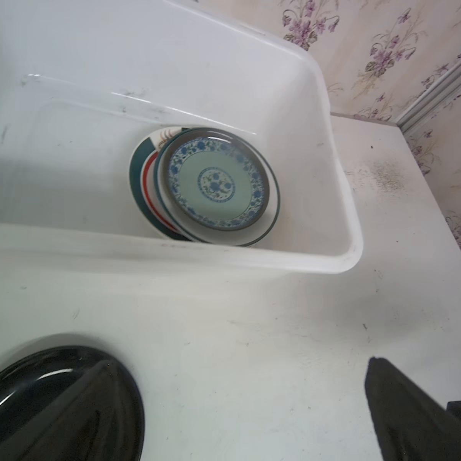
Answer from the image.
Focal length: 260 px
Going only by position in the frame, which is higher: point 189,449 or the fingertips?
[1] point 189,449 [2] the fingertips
2
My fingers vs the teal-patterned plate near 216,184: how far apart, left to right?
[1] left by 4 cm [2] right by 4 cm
1
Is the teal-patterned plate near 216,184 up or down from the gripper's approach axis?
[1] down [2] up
1
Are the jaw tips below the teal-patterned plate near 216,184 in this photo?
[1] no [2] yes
2
